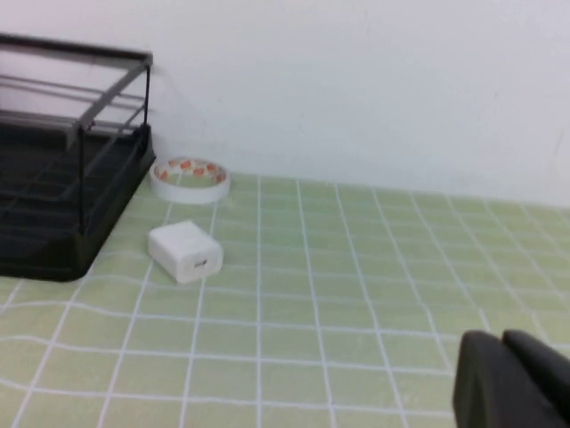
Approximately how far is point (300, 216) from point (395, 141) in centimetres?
17.4

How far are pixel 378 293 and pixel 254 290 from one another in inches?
4.37

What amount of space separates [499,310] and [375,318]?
4.71 inches

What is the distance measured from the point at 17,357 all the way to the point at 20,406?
4.3cm

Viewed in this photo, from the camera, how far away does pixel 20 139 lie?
389 mm

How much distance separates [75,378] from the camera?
350 mm

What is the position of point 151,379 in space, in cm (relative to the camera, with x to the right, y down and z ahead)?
(-8.6, 10.1, 35.8)

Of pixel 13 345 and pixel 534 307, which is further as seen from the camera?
pixel 534 307

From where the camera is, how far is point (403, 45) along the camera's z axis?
24.23 inches

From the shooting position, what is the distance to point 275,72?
2.063ft

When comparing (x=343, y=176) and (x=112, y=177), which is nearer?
(x=112, y=177)

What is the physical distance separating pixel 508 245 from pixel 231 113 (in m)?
0.349

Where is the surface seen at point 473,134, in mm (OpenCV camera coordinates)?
(232, -112, 663)

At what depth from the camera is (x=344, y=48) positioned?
61.7 centimetres

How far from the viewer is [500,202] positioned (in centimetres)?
68.6

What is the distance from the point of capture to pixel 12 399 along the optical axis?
1.079 ft

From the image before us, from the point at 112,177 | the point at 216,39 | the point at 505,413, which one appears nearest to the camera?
the point at 505,413

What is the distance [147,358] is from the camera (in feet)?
1.224

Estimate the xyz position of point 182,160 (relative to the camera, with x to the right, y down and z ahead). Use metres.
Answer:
(-0.121, -0.079, 0.646)

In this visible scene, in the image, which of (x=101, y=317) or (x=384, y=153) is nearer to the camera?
(x=101, y=317)

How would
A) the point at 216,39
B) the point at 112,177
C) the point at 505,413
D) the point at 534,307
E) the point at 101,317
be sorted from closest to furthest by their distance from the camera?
the point at 505,413 < the point at 101,317 < the point at 534,307 < the point at 112,177 < the point at 216,39

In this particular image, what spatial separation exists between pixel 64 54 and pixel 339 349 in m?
0.471

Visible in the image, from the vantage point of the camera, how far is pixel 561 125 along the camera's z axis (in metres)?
0.658
